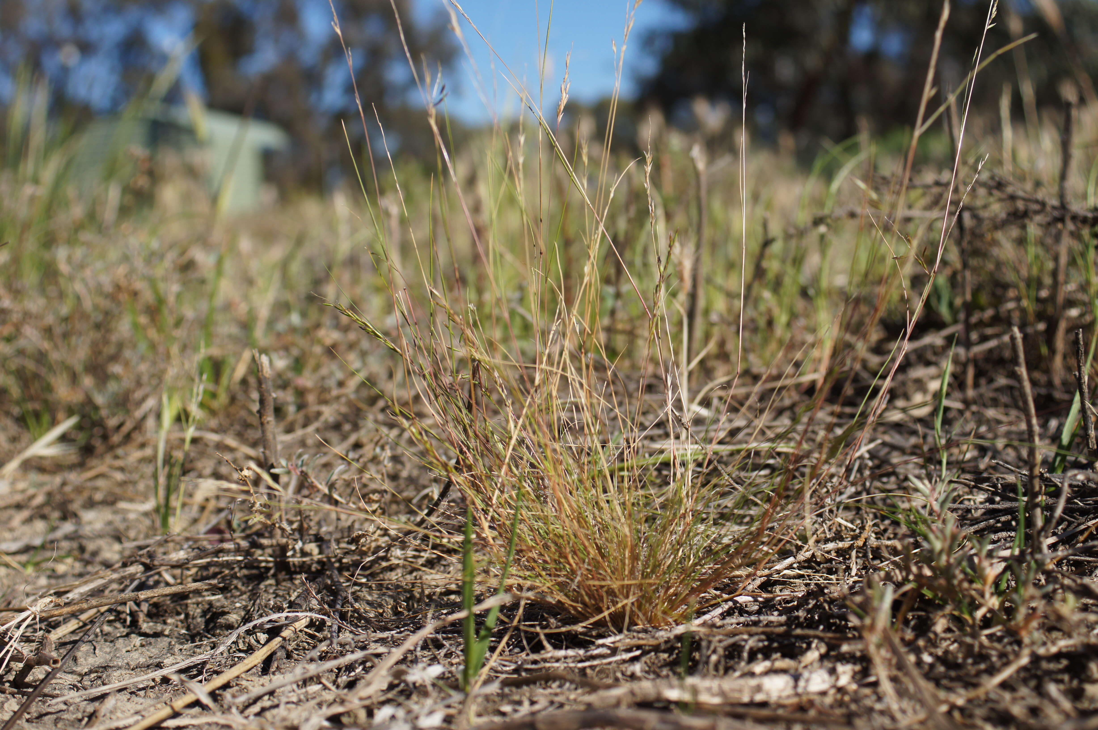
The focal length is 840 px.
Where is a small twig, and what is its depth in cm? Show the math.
Location: (1032, 442)
Edges: (1015, 325), (1041, 550)
Size in the image = sqrt((1041 - 1015)**2 + (550 - 325)**2) = 226 px
Real size ~ 9.3 cm
Depth = focal length * real size / size in the image = 840 * 9.3 / 226 = 34.6 cm
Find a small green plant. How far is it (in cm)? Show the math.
Location: (468, 604)
Edges: (470, 509), (470, 689)
Size in the image = 689 - 509 = 180 px
Real size ~ 6.8 cm
Depth = focal length * real size / size in the image = 840 * 6.8 / 180 = 31.7 cm
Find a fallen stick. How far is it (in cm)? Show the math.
Location: (181, 664)
Edges: (49, 706), (324, 616)
Size in the image = sqrt((324 - 49)**2 + (706 - 616)**2) = 289 px
Real size ~ 13.1 cm
Depth = focal length * real size / size in the image = 840 * 13.1 / 289 = 38.1 cm
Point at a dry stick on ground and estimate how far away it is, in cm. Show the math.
Location: (1061, 253)
Edges: (1056, 385), (1069, 99)
Size in the image = sqrt((1069 - 1056)**2 + (385 - 99)**2) = 286 px
Real size ~ 17.7 cm
Depth = focal length * real size / size in the image = 840 * 17.7 / 286 = 52.0 cm
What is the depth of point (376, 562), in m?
0.458
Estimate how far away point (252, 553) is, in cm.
46.6
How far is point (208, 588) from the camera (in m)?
0.451
